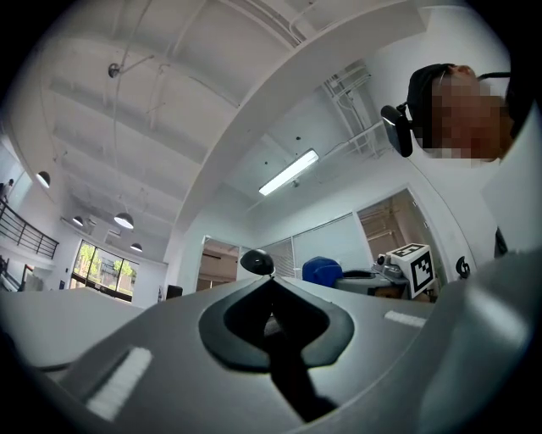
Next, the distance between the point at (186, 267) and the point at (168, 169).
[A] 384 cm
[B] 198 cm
[B]
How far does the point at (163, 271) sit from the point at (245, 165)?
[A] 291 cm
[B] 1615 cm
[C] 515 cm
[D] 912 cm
[C]
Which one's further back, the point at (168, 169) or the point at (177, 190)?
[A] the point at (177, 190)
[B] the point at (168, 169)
[A]
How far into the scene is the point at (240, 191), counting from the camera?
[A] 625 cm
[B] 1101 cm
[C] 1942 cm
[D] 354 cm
[D]
